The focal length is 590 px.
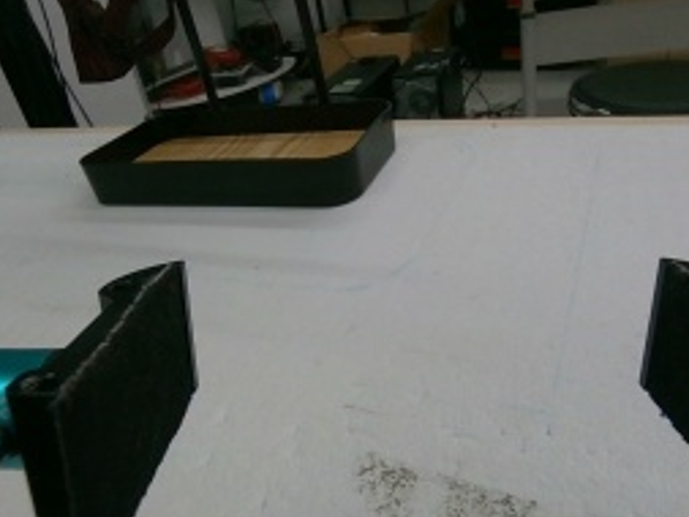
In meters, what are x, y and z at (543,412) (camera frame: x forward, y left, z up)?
(0.185, -0.063, -0.049)

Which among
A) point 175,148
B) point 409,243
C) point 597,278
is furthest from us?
point 175,148

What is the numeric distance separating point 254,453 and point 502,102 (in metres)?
2.34

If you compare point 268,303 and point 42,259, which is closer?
point 268,303

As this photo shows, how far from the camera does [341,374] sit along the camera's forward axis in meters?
0.22

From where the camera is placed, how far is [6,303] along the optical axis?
0.31 metres

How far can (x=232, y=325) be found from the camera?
0.26 meters

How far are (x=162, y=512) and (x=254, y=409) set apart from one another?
46mm

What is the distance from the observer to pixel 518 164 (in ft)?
1.14

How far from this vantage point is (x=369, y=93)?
1671 millimetres

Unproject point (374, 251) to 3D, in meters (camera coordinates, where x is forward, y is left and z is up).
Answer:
(0.290, -0.015, 0.003)

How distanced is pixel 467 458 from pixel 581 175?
0.662ft

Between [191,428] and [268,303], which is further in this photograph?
[268,303]

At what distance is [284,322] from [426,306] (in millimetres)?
60

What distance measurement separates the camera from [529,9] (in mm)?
1632

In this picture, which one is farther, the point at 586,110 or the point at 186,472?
the point at 586,110

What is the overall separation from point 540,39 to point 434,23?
0.99 metres

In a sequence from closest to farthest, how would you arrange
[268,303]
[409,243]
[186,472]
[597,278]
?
1. [186,472]
2. [597,278]
3. [268,303]
4. [409,243]

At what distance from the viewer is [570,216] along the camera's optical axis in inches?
11.25

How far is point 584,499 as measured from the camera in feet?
0.52

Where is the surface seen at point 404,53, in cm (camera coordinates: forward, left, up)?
(249.2, -25.2, 86.0)

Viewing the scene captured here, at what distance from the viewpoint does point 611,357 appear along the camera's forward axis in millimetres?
201
